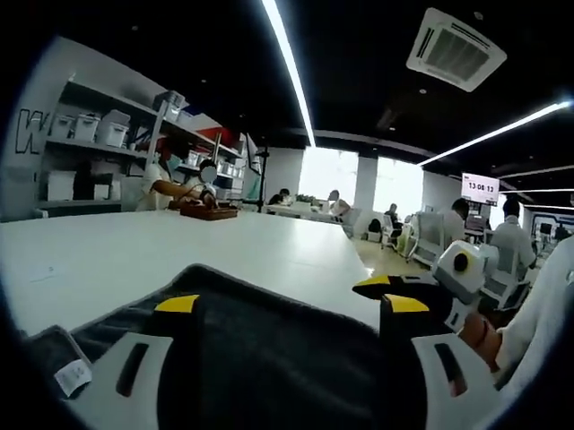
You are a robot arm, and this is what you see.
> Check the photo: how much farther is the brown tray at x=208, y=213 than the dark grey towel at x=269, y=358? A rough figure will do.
3ft.
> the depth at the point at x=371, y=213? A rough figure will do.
18ft.
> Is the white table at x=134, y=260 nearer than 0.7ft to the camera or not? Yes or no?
No.
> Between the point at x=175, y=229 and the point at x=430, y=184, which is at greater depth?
The point at x=430, y=184.
